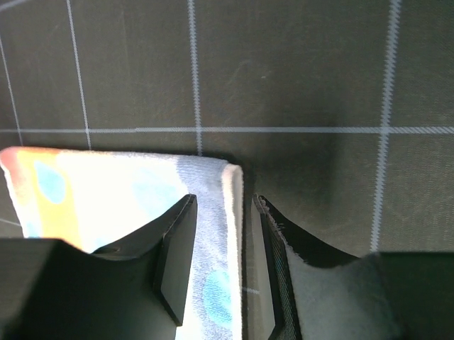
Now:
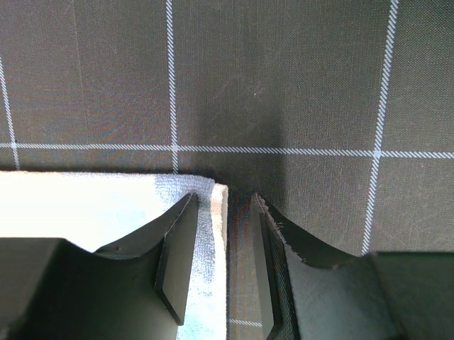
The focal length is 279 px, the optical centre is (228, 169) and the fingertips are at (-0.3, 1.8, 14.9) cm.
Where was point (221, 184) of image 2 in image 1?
[233, 164]
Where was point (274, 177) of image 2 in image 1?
[284, 155]
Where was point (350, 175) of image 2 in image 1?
[358, 152]
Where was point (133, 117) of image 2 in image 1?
[166, 104]
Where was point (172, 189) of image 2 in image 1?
[190, 170]
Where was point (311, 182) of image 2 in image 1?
[318, 159]
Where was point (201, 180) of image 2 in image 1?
[214, 162]
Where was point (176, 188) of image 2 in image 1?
[193, 169]
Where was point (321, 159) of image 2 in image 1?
[328, 137]
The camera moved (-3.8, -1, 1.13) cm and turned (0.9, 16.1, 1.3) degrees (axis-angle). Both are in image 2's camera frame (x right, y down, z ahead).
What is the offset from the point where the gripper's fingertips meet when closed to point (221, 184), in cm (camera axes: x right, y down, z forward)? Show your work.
Match in image 1: (233, 164)
Lens distortion: small
Corrected for the turn = (233, 164) rotated by (-0.9, -16.1, -1.3) degrees = (153, 169)
Shift in x = 153 - 221 = -68 px
Pixels from centre = 153 - 228 = -75 px
Depth = (focal length * move right - pixels from centre * move ahead) / shift = (279 * (-3.8) - (-75) * 1.13) / (-68) = (-1060.2 - (-84.75)) / (-68) = -975.45 / (-68) = 14.3 cm
Right of the camera = (x - centre x) * depth / focal length = (221 - 228) * 14.3 / 279 = -0.4 cm
Down from the camera = (y - centre y) * depth / focal length = (184 - 169) * 14.3 / 279 = 0.8 cm
From the fingertips = (right, down, depth) - fingertips = (-0.4, 0.8, 14.3) - (-0.3, 1.8, 14.9) = (-0.1, -1.0, -0.6) cm
Between the fingers? maybe
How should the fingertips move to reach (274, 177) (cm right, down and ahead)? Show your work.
Match in image 1: (284, 155)
Lens distortion: small
Corrected for the turn = (284, 155) rotated by (-0.9, -16.1, -1.3) degrees = (205, 159)
Shift in x = 205 - 274 = -69 px
Pixels from centre = 205 - 228 = -23 px
Depth = (focal length * move right - pixels from centre * move ahead) / shift = (279 * (-3.8) - (-23) * 1.13) / (-69) = (-1060.2 - (-25.99)) / (-69) = -1034.21 / (-69) = 15.0 cm
Right of the camera = (x - centre x) * depth / focal length = (274 - 228) * 15.0 / 279 = 2.5 cm
Down from the camera = (y - centre y) * depth / focal length = (177 - 169) * 15.0 / 279 = 0.4 cm
From the fingertips = (right, down, depth) - fingertips = (2.5, 0.4, 15.0) - (-0.3, 1.8, 14.9) = (2.8, -1.4, 0.1) cm
Between the fingers? maybe
